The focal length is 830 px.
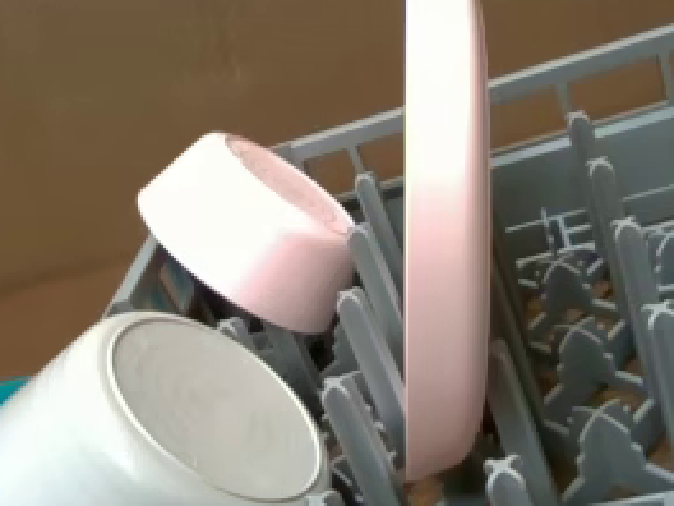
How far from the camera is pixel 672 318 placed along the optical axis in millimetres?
246

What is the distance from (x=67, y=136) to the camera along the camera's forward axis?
25.14 inches

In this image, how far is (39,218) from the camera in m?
0.682

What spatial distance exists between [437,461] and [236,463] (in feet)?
0.205

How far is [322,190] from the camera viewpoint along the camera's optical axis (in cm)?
43.7

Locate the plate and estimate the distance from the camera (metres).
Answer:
(448, 218), 0.213 metres

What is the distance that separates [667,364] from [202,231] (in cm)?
20.4

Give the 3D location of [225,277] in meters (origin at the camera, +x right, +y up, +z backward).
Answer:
(-0.049, -0.010, -0.368)

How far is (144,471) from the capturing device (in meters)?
0.234

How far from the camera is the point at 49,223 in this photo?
0.684m

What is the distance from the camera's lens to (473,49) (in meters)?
0.225

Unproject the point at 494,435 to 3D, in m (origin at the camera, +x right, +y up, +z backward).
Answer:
(0.058, -0.067, -0.312)

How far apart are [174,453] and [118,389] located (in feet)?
0.088

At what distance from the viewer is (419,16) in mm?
230

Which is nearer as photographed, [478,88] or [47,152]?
[478,88]

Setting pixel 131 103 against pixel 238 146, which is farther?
pixel 131 103

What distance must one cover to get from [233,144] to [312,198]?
5.1 cm

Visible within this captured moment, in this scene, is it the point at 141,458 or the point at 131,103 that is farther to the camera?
the point at 131,103
